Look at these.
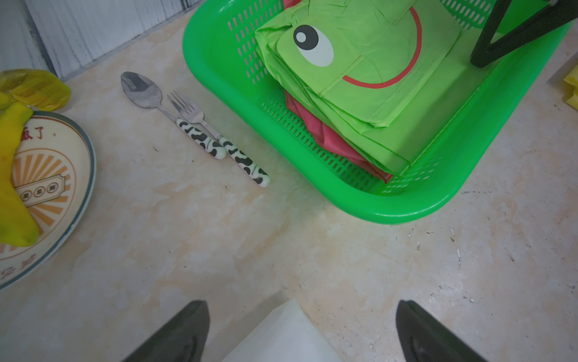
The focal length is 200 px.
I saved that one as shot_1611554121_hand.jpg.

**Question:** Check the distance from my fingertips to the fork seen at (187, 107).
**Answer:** Looks like 10.6 inches.

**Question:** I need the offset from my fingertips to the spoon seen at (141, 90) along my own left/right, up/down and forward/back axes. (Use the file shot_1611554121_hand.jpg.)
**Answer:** Should be 7.9 inches left, 3.1 inches up and 8.9 inches forward.

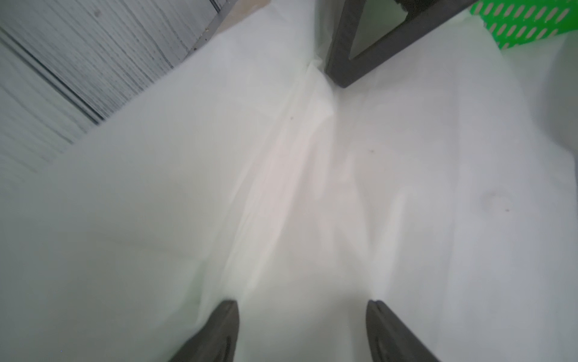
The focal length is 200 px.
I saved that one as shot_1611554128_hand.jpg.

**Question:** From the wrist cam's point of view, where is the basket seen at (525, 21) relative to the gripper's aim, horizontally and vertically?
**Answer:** I'd say 7.4 inches right and 5.1 inches up.

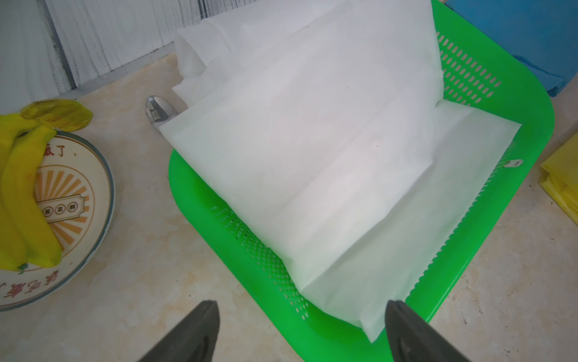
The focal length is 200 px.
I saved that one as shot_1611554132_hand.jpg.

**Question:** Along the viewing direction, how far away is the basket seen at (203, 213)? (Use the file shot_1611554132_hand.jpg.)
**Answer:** 6.7 inches, roughly.

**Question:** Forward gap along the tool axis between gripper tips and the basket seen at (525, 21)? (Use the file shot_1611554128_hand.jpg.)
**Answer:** 5.7 inches more.

